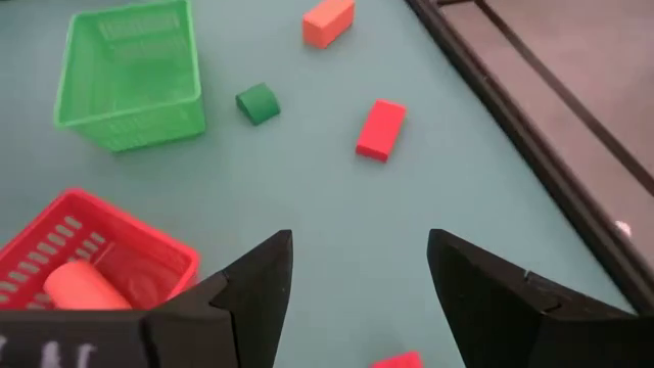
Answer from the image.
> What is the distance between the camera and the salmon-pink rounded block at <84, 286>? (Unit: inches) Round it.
Roughly 8 inches
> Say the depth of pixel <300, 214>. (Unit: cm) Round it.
Roughly 27 centimeters
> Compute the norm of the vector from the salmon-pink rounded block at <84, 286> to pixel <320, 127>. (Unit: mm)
Roughly 220 millimeters
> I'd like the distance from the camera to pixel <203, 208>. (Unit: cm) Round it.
Roughly 27 centimeters
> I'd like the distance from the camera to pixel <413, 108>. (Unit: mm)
Roughly 326 millimeters
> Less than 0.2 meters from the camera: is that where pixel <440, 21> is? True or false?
False
